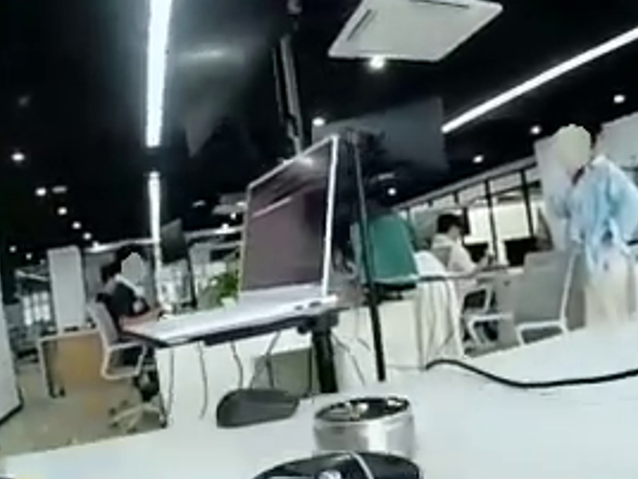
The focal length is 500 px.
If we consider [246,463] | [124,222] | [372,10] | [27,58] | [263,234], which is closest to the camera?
[246,463]

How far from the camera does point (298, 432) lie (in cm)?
47.5

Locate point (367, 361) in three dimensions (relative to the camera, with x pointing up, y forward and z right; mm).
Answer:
(-503, 2048, 202)

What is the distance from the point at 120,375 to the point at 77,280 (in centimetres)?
323.8

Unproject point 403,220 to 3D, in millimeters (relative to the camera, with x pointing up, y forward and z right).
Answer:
(74, 1862, 312)

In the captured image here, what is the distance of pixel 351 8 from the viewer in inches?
128.47

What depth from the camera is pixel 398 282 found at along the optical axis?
6.021ft

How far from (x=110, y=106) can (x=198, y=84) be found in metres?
4.02

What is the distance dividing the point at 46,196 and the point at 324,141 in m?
6.37

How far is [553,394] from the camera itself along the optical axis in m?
0.46

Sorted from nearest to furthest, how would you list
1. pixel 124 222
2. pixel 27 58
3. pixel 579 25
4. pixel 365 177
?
pixel 365 177
pixel 27 58
pixel 579 25
pixel 124 222

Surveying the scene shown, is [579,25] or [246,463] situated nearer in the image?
[246,463]

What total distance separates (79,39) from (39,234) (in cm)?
361.8

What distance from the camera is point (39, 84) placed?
12.219 feet

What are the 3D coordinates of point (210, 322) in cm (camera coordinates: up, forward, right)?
(-10.3, 62.4, -13.8)

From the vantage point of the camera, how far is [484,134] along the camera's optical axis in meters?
5.70

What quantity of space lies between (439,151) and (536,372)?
1.45 m

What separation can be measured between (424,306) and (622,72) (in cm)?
425.4

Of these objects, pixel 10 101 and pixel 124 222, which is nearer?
pixel 10 101

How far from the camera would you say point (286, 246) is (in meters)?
0.82

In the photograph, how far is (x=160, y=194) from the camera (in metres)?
6.39

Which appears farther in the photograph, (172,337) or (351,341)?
(351,341)

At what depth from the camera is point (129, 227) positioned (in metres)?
6.44
